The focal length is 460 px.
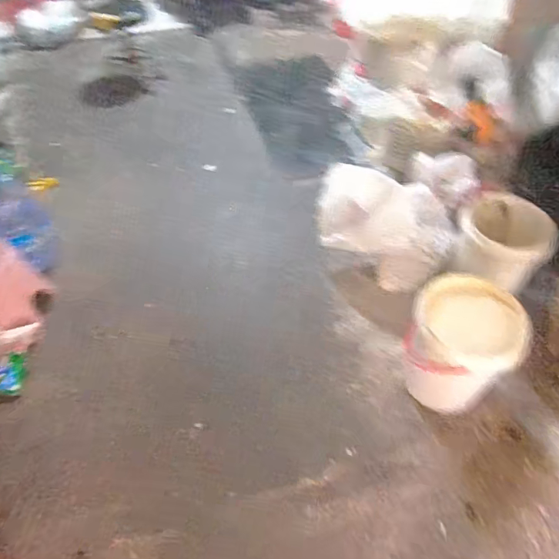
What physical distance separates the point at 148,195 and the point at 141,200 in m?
0.06

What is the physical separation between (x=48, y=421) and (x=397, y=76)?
2.06 meters

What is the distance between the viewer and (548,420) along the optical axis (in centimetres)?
145.1

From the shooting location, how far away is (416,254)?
166.1cm

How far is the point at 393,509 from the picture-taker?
1.29 m

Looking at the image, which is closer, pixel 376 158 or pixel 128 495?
pixel 128 495

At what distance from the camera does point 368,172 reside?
1.78m

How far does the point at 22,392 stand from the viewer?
151.4 centimetres

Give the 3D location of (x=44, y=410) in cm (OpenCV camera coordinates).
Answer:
(-77.1, 43.0, 149.3)

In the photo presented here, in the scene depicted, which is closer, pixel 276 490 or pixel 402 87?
pixel 276 490

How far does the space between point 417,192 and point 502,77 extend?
680mm

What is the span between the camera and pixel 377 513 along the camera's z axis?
128.5cm

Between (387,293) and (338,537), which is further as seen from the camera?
(387,293)

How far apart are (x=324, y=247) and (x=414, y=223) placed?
38.4 cm

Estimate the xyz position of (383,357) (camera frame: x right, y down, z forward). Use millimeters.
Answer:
(363, 274, 1598)

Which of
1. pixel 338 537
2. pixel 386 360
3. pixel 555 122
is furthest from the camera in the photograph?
pixel 555 122

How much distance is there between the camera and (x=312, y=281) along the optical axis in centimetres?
188.8

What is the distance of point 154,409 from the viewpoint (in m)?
1.61

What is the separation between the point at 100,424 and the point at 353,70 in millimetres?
2179

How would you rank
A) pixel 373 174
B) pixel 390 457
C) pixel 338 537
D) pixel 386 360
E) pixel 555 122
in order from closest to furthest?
pixel 338 537 → pixel 390 457 → pixel 386 360 → pixel 373 174 → pixel 555 122

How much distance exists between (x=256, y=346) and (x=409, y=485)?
2.435 feet

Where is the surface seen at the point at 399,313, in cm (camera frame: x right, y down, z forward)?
(45.1, 12.9, 171.7)

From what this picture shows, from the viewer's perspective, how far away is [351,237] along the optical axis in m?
1.81
